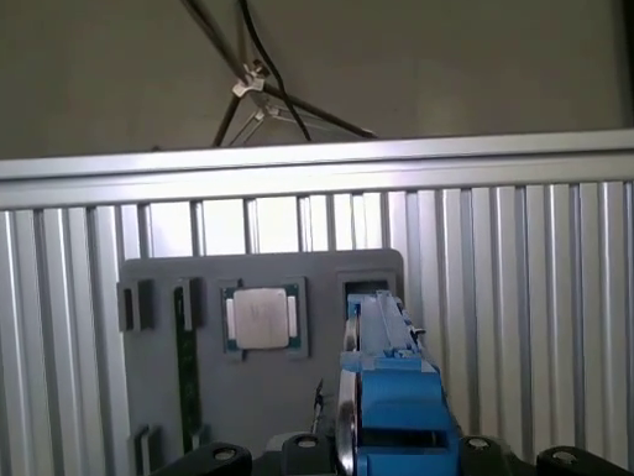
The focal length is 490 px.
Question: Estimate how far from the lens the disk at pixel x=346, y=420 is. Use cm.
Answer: 10.6

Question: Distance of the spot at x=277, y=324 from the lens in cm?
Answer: 33.9

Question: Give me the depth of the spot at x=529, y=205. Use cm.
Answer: 35.0

